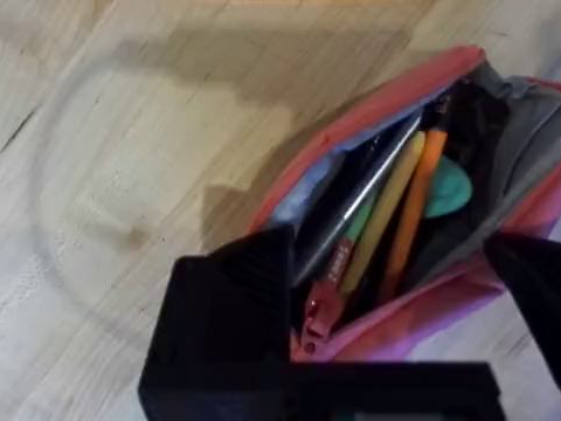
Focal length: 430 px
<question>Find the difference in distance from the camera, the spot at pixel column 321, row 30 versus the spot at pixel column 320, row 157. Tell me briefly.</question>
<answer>The gap is 69 millimeters.</answer>
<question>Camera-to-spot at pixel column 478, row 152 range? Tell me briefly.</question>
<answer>That's 225 millimeters.</answer>
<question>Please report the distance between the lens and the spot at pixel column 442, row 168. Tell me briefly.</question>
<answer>It's roughly 228 millimeters from the lens.</answer>
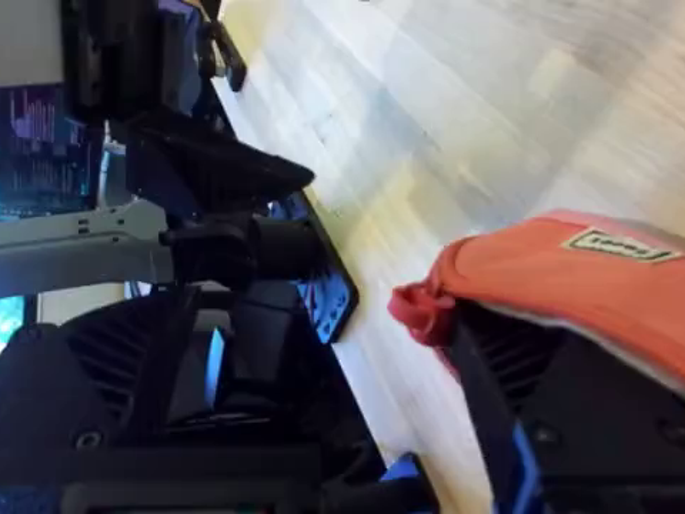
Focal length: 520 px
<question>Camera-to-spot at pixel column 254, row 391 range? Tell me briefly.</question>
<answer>That's 1558 millimeters.</answer>
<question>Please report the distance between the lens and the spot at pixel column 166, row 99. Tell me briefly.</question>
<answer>It's roughly 289 millimeters from the lens.</answer>
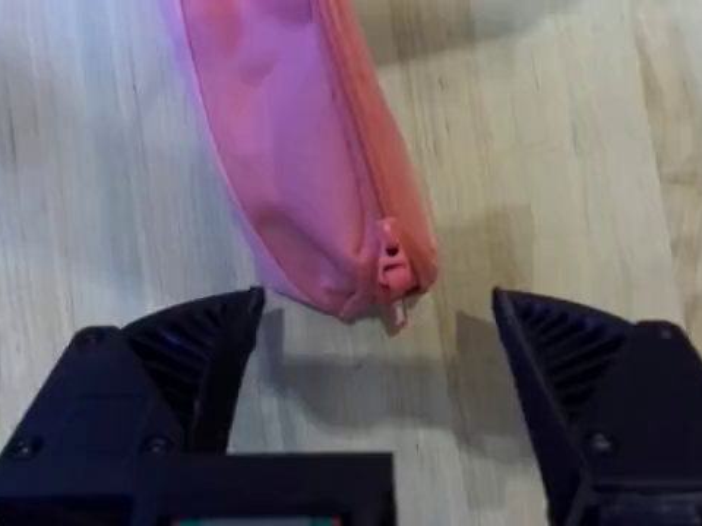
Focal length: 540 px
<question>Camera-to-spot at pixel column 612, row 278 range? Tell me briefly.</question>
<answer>That's 287 millimeters.</answer>
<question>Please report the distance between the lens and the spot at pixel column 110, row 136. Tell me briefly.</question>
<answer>It's roughly 276 millimeters from the lens.</answer>
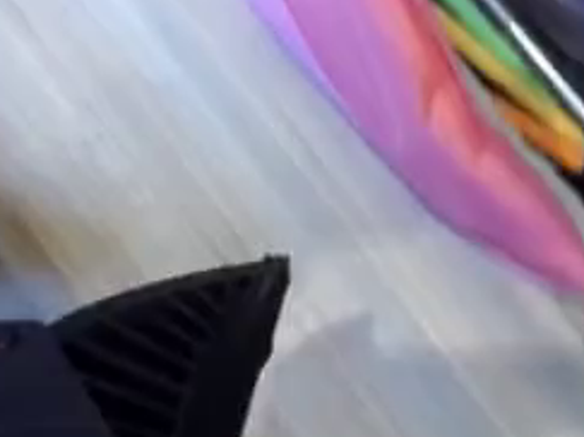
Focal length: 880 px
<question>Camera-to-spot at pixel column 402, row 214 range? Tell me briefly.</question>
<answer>That's 407 millimeters.</answer>
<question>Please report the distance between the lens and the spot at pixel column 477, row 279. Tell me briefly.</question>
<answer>It's roughly 402 millimeters from the lens.</answer>
